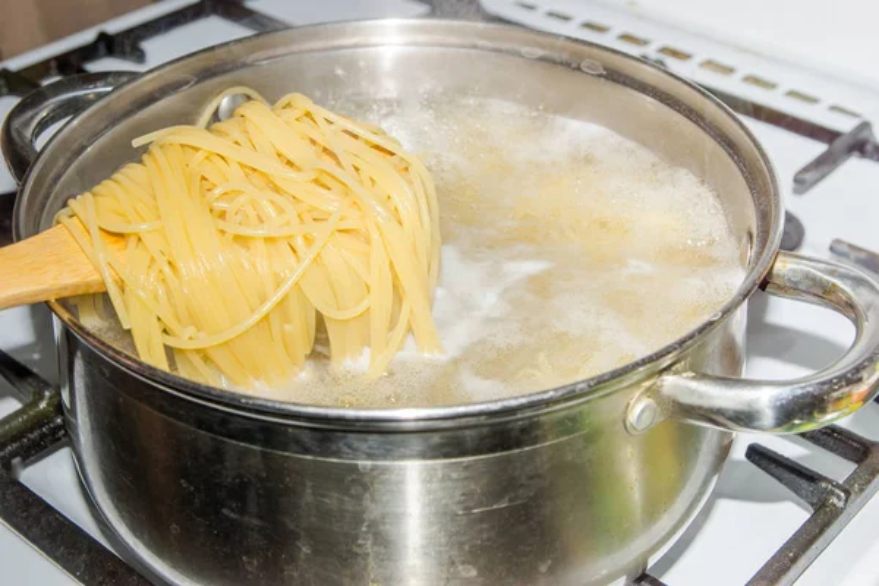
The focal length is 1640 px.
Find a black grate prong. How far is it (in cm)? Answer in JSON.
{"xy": [797, 476], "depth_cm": 57.6}
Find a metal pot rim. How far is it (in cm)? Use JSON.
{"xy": [447, 412], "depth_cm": 45.2}
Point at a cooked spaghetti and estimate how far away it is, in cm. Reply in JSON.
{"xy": [265, 243], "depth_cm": 57.4}
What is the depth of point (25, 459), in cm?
58.7
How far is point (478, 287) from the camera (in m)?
0.63
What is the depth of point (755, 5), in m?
0.85
